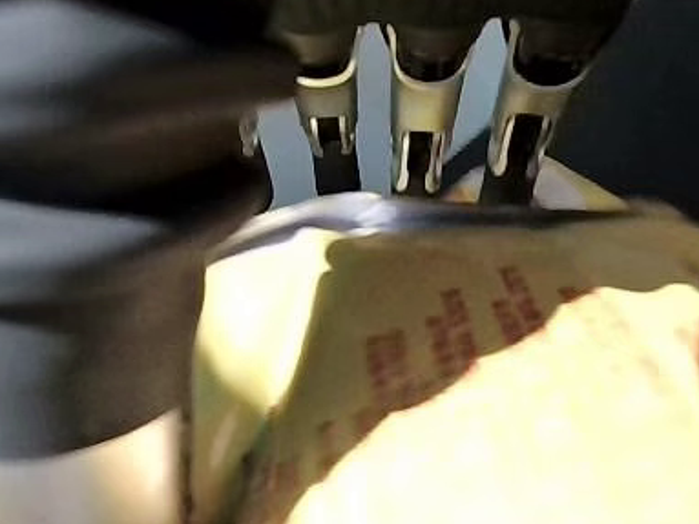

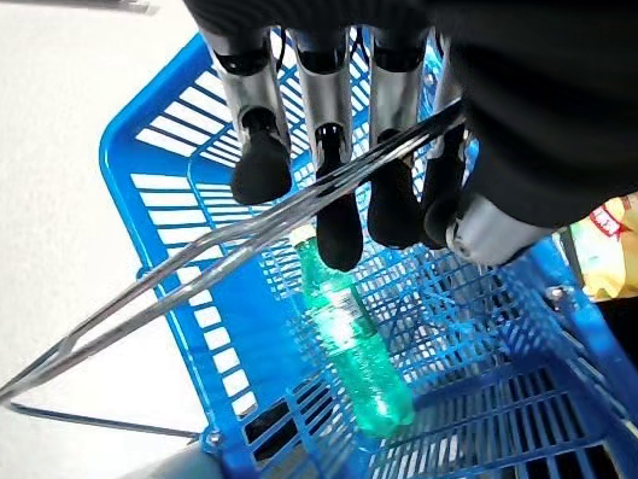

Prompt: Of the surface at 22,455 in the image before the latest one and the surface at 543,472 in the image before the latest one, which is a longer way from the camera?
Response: surface at 543,472 in the image before the latest one

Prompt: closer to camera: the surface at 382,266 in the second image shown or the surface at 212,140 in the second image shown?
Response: surface at 212,140 in the second image shown

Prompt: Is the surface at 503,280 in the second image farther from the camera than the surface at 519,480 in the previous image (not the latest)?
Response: yep

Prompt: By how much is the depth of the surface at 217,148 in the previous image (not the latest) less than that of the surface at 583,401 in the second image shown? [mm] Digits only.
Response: 203

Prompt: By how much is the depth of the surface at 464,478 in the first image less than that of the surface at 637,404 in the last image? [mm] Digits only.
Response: 91

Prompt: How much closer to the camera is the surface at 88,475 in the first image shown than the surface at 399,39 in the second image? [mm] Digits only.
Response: 45

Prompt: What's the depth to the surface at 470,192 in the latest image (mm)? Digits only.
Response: 93

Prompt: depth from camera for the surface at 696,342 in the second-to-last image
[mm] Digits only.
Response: 98

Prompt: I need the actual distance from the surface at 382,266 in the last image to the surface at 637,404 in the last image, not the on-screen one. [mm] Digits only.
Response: 273

